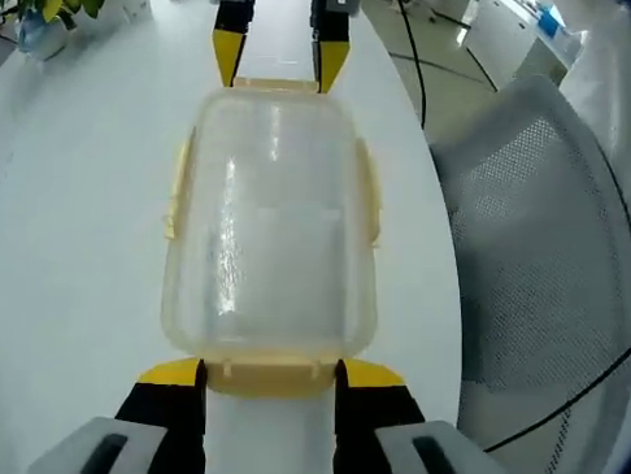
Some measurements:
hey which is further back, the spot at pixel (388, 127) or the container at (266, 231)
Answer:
the spot at pixel (388, 127)
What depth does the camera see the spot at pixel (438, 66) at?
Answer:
65.9 in
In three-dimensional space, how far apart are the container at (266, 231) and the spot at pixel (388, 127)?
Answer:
8.2 in
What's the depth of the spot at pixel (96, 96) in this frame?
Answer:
10.5 in
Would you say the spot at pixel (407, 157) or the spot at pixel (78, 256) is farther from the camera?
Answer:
the spot at pixel (407, 157)
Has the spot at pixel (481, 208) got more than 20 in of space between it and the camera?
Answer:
no
